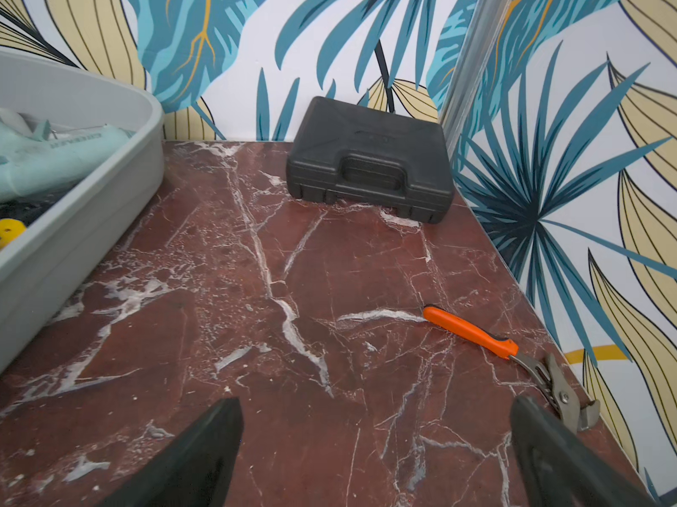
Query: distance gripper fingertips→the black hard case @ [371, 172]? (Unit: mm)
Result: 343
